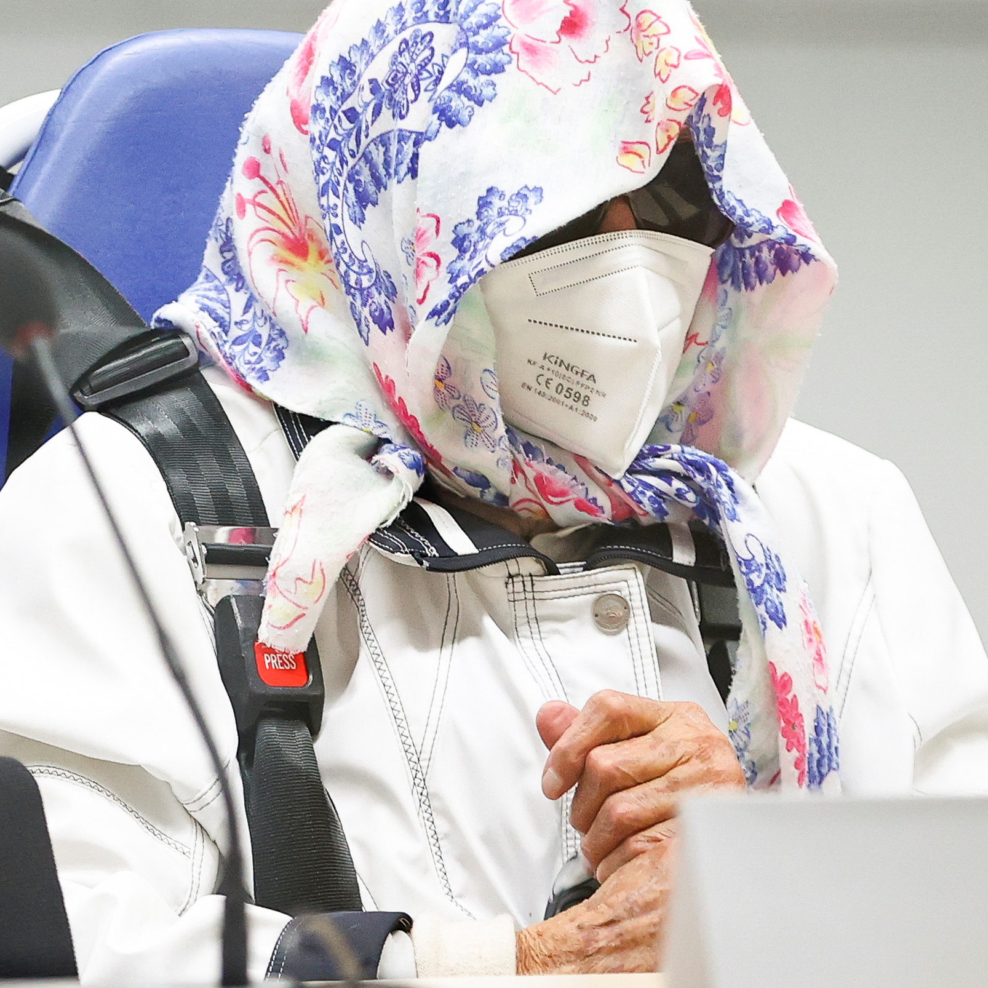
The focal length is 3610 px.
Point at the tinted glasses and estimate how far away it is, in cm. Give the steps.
Pixel: (659, 205)
Edges: (525, 249), (712, 191)
Apparent span = √((712 − 525)² + (249 − 191)²) = 196 px
Real span ≈ 8.9 cm
Depth = focal length × real span ÷ apparent span = 3610 × 8.9 ÷ 196 = 163.9 cm
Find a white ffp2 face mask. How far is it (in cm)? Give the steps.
Pixel: (592, 338)
Edges: (542, 438), (649, 232)
Apparent span = √((649 − 542)² + (438 − 232)²) = 232 px
Real span ≈ 10.4 cm
Depth = focal length × real span ÷ apparent span = 3610 × 10.4 ÷ 232 = 161.8 cm
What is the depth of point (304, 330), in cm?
169.1
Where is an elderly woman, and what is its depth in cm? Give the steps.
Pixel: (472, 398)
Edges: (280, 965), (683, 3)
Apparent span = √((683 − 280)² + (965 − 3)²) = 1043 px
Real span ≈ 47.0 cm
Depth = focal length × real span ÷ apparent span = 3610 × 47.0 ÷ 1043 = 162.7 cm
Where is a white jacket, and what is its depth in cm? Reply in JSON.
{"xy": [414, 691], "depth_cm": 161.3}
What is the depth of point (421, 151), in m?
1.637
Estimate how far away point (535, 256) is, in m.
1.608
